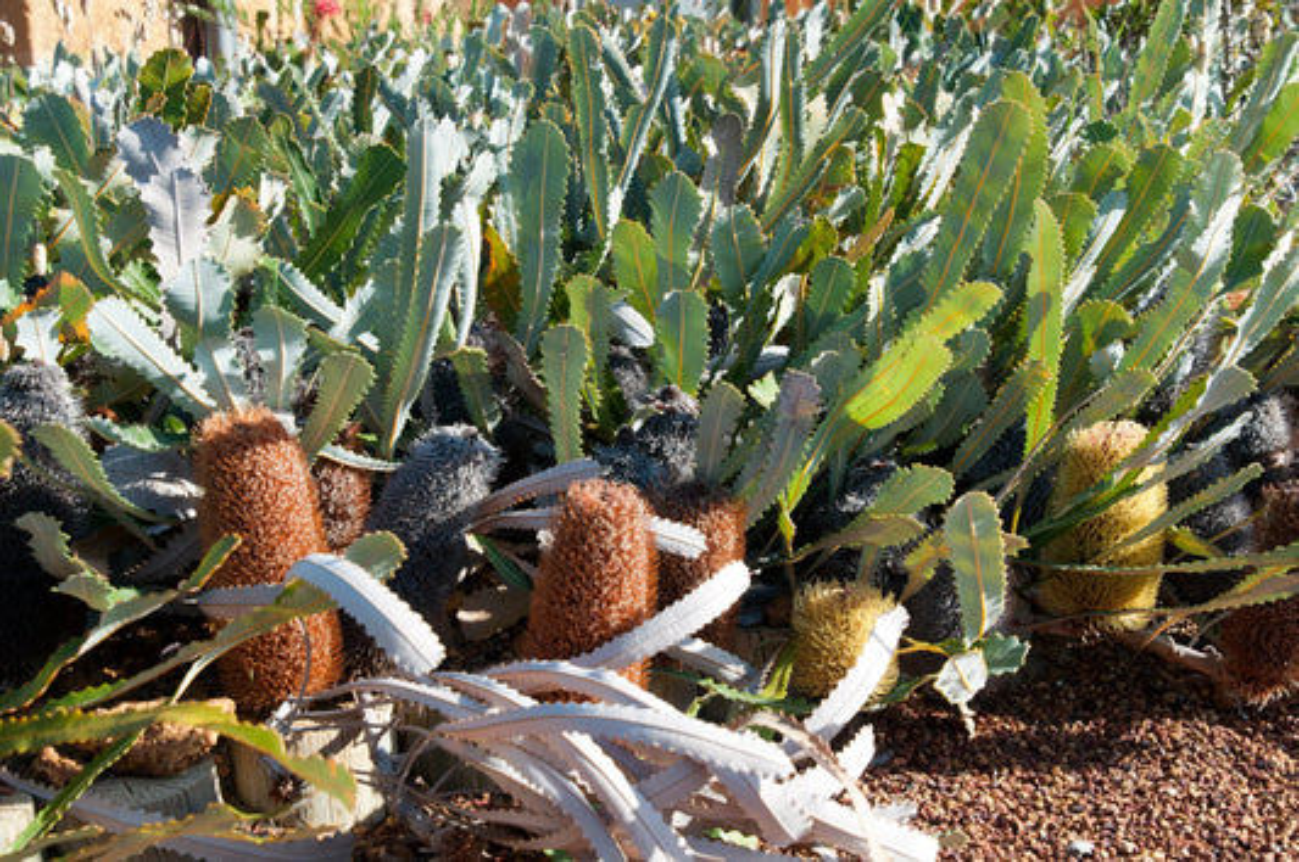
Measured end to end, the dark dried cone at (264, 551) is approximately 16.7 cm.
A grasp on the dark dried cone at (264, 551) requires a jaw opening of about 6.9 cm.
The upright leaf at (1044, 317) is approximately 2.5 cm in width.
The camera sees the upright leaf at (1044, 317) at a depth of 129.8 cm.
